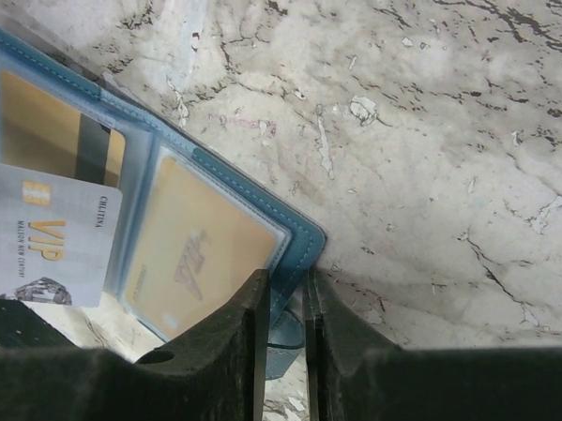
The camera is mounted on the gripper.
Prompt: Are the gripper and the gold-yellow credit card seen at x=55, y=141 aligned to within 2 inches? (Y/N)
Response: N

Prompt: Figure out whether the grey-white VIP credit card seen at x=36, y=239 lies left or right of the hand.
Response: left

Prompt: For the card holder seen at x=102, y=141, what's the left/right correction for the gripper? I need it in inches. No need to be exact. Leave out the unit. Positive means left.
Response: 3

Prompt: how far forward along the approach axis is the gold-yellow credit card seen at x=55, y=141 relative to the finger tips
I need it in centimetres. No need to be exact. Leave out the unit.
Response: 5

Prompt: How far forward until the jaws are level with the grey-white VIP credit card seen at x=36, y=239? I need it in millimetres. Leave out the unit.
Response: 18

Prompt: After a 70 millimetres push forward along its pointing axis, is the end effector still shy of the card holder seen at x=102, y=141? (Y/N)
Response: N

